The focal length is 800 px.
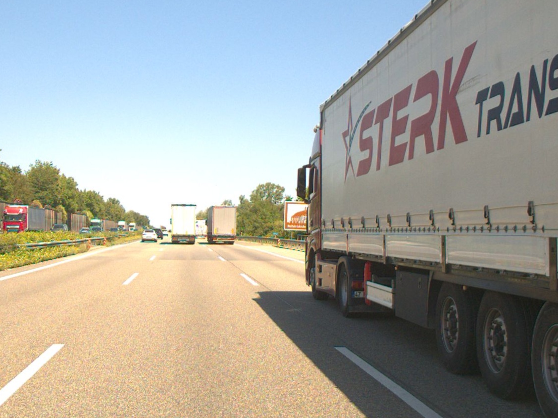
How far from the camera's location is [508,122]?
24.0 feet

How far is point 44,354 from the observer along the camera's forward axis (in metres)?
9.40

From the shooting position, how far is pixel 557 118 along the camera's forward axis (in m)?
6.40

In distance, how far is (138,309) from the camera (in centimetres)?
1512

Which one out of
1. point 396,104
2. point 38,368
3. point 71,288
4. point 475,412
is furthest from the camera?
point 71,288

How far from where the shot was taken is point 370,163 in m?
12.7

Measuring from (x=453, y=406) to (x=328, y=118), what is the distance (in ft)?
35.7

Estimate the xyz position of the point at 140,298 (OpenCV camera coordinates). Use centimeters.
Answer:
(-312, 192, 1776)

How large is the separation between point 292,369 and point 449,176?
2.65m

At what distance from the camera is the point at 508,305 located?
25.0 feet

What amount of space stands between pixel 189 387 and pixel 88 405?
122 cm

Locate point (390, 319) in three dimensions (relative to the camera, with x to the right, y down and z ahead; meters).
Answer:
(1.84, 1.76, 13.47)

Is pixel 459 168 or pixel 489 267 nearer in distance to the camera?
pixel 489 267

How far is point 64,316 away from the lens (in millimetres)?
13837

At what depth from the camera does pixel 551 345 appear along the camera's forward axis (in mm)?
6761

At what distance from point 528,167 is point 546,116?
0.49 metres

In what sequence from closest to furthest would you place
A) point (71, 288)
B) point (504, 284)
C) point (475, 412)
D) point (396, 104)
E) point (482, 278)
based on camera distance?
point (475, 412), point (504, 284), point (482, 278), point (396, 104), point (71, 288)

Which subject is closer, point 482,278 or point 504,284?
point 504,284

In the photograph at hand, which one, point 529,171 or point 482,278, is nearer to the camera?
point 529,171

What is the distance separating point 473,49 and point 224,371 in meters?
4.09

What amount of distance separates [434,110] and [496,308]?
2465mm

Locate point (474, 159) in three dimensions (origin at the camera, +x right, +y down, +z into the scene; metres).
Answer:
(1.94, -0.47, 8.21)

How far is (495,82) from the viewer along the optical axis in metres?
7.61
